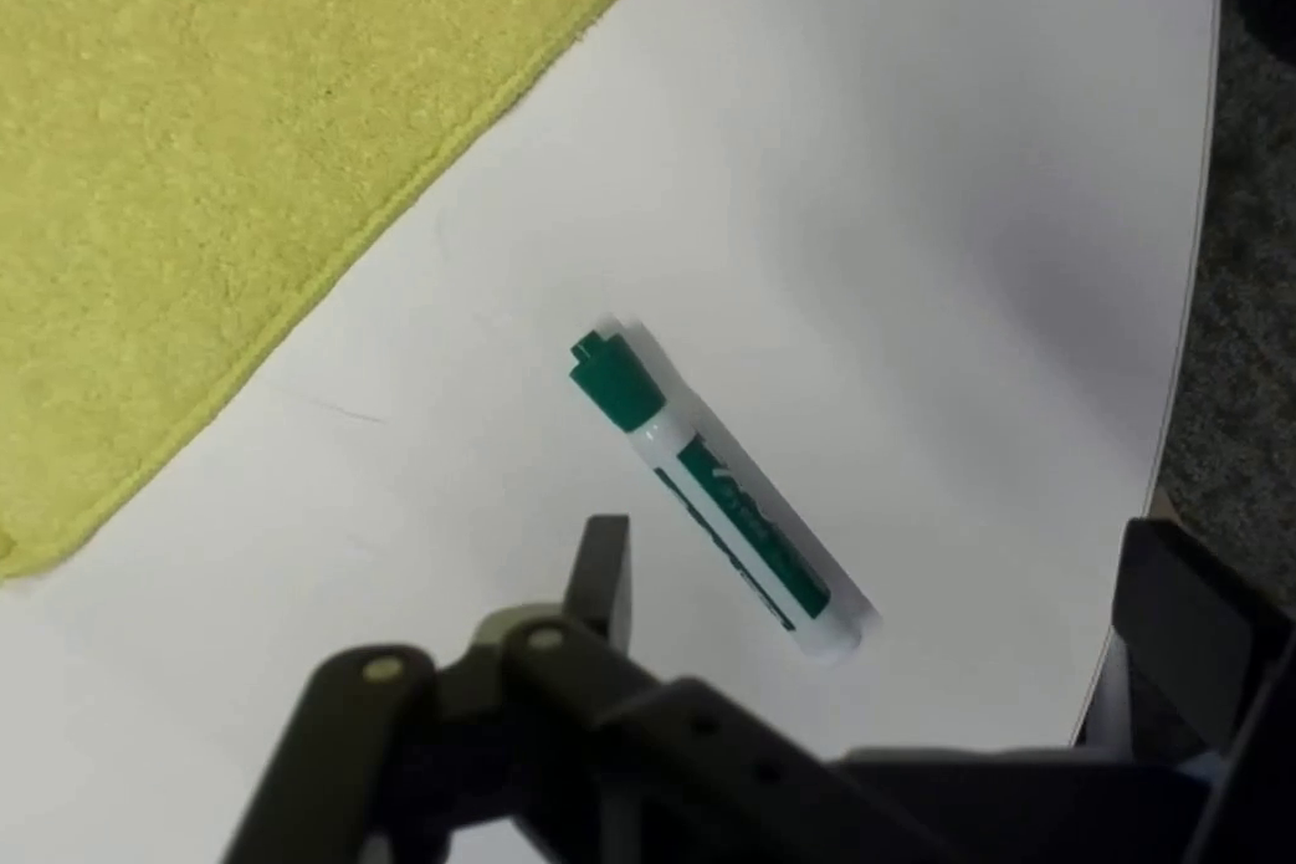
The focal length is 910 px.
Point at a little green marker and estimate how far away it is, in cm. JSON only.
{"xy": [718, 516], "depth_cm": 25.6}
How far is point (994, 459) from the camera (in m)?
0.270
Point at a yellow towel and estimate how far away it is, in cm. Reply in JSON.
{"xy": [154, 218], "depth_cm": 24.9}
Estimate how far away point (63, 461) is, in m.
0.269
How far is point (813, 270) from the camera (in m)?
0.255
